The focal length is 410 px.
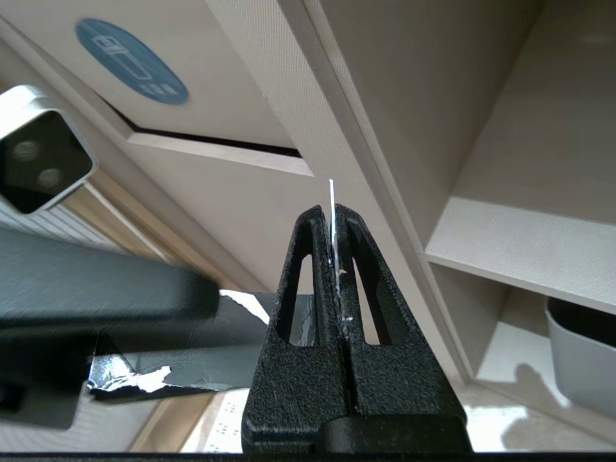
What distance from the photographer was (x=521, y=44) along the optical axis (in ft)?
1.507

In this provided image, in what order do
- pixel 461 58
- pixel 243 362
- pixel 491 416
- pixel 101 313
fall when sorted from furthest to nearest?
pixel 491 416 → pixel 461 58 → pixel 243 362 → pixel 101 313

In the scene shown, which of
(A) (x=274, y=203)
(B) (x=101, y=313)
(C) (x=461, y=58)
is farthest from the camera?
(A) (x=274, y=203)

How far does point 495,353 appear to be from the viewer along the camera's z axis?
2.223ft

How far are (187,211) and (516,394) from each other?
1.889ft

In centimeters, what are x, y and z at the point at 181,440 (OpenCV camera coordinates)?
(-26.9, 44.4, 86.8)

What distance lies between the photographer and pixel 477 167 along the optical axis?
404 millimetres

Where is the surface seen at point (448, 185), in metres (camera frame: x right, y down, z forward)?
(0.130, -0.042, 0.392)

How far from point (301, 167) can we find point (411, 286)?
179 mm

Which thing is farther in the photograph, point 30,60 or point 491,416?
point 491,416

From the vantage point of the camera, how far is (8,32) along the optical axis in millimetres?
414

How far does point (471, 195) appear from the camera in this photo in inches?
15.38

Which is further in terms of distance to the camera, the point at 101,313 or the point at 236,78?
the point at 236,78

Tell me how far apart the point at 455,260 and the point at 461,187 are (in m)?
0.078

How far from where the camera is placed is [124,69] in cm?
35.1

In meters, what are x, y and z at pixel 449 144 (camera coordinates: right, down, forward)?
(0.125, -0.077, 0.374)

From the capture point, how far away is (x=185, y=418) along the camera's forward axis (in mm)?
866

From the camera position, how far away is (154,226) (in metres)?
0.645

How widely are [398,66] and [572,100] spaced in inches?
8.76

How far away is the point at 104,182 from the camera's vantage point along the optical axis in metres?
0.563

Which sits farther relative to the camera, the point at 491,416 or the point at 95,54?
the point at 491,416

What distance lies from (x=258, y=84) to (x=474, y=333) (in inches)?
19.40

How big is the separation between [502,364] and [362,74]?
0.583 metres
